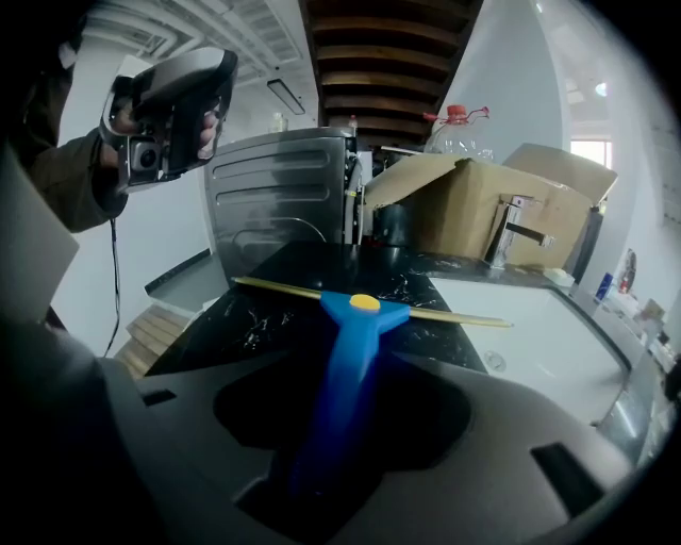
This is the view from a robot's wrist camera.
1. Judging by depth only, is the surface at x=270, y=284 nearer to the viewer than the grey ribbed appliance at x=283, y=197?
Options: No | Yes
Yes
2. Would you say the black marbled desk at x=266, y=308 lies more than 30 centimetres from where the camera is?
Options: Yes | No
No
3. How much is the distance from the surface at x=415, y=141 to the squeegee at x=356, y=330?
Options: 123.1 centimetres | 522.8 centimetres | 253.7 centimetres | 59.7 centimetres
253.7 centimetres
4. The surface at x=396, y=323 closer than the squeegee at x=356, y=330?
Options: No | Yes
No
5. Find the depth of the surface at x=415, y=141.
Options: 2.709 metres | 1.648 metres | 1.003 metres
1.648 metres
